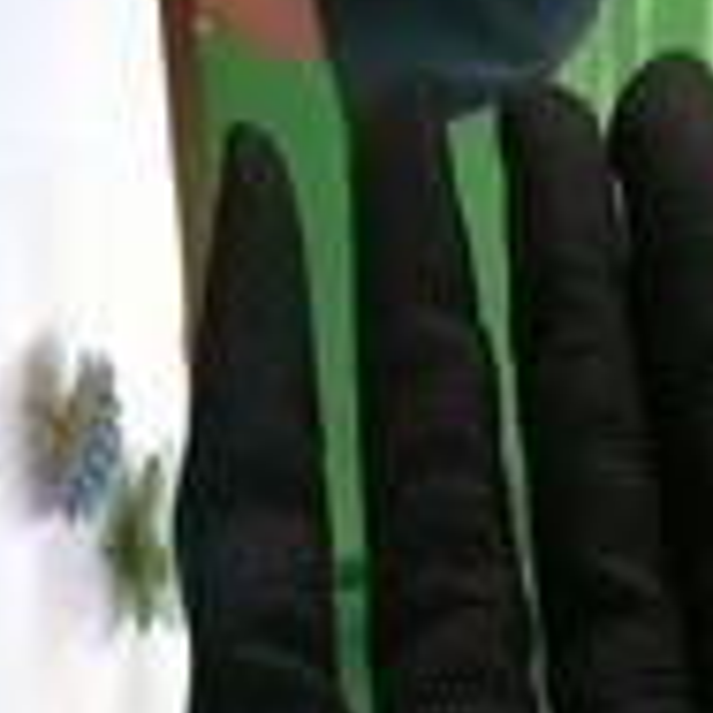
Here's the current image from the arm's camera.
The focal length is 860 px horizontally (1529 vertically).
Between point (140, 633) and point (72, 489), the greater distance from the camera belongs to point (140, 633).
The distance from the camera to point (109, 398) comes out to 0.323 metres.
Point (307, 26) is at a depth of 0.844 metres.
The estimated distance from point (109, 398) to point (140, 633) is 0.089 metres.
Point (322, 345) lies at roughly 1.410 metres from the camera.
